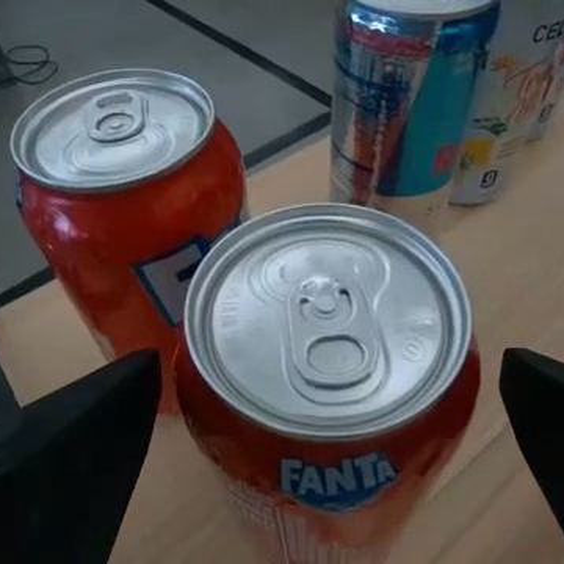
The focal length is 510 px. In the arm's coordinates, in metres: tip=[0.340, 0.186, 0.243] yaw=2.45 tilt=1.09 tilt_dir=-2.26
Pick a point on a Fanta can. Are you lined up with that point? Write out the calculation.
Fanta can: pixel (326, 361)
Spot straight below the gripper: (340, 375)
Offset right in the image ≈ -0.004 m
Offset up in the image ≈ -0.009 m, ignoring height (the point only appears above the landing spot because of the viewpoint)
Image right, in the arm's axes = (cos(yaw), sin(yaw)) = (cos(2.45), sin(2.45)) = (-0.770, 0.638)
Image up, in the arm's axes = (-sin(yaw), cos(yaw)) = (-0.638, -0.770)
Move = offset right × image right + offset up × image up = -0.004 × (-0.770, 0.638) + (-0.009) × (-0.638, -0.770) = (0.009, 0.004) m
Target = tip + move = (0.340, 0.186) + (0.009, 0.004) = (0.349, 0.190) m
Length of the move = √(0.009² + 0.004²) = 0.010 m
Lined up (within 0.02 m)? 0.010 < 0.02, so yes
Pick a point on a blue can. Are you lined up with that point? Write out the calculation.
Blue can: pixel (417, 94)
Spot straight below the gripper: (340, 375)
Offset right in the image ≈ 0.029 m
Offset up in the image ≈ 0.095 m
Image right, in the arm's axes = (cos(yaw), sin(yaw)) = (cos(2.45), sin(2.45)) = (-0.770, 0.638)
Image up, in the arm's axes = (-sin(yaw), cos(yaw)) = (-0.638, -0.770)
Move = offset right × image right + offset up × image up = 0.029 × (-0.770, 0.638) + 0.095 × (-0.638, -0.770) = (-0.083, -0.055) m
Target = tip + move = (0.340, 0.186) + (-0.083, -0.055) = (0.257, 0.131) m
Length of the move = √((-0.083)² + (-0.055)²) = 0.100 m
Lined up (within 0.02 m)? 0.100 ≥ 0.02, so no
